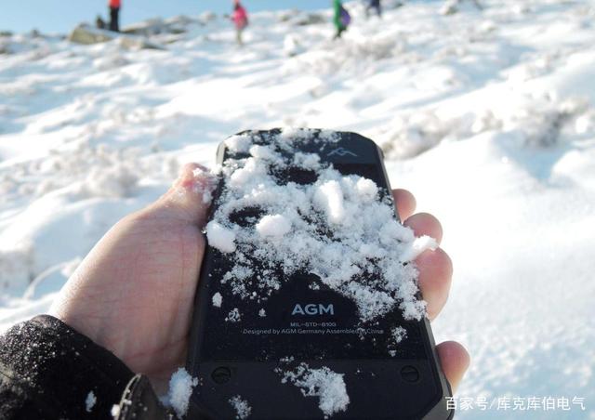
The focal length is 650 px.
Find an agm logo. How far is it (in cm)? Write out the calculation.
Location: (313, 309)
Opposite edges: (291, 311), (334, 308)
Size in the image = sqrt((334 - 291)^2 + (311 - 308)^2) = 43 px
True size ≈ 1.5 cm
Depth = focal length * true size / size in the image = 650 * 1.5 / 43 = 22.7 cm
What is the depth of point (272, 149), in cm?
29.7
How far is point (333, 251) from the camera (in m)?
0.246
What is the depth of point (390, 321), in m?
0.224
